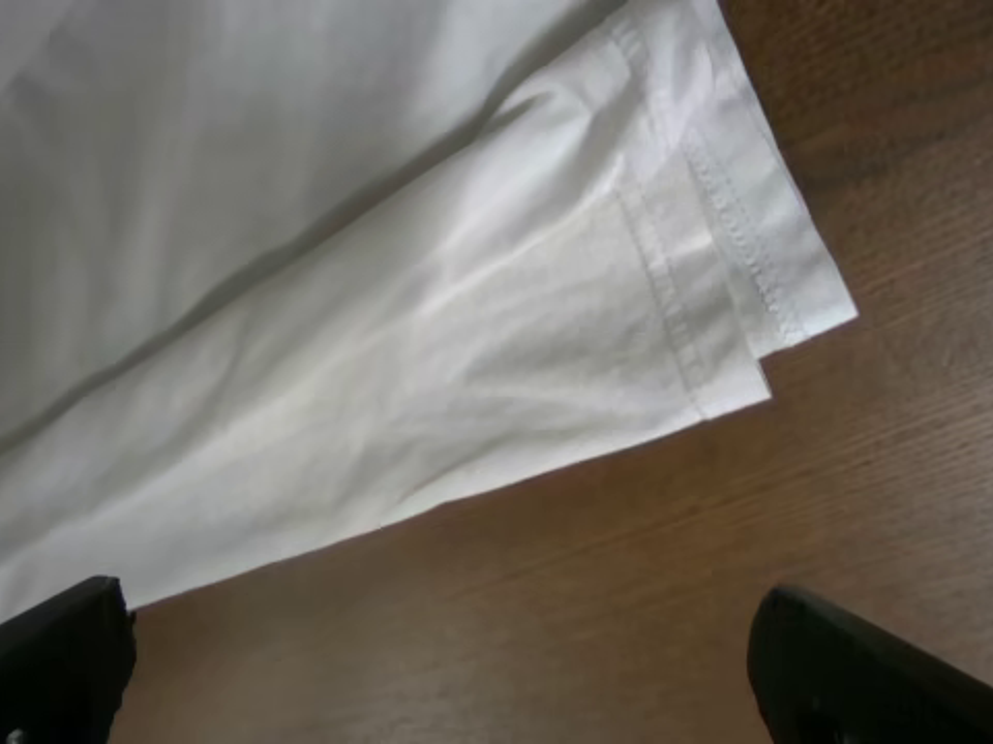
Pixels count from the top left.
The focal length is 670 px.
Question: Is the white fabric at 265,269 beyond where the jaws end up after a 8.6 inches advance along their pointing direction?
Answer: nope

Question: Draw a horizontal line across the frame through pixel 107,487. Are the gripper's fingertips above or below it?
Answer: below

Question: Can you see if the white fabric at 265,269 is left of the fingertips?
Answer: yep

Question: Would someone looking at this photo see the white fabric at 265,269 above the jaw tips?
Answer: yep

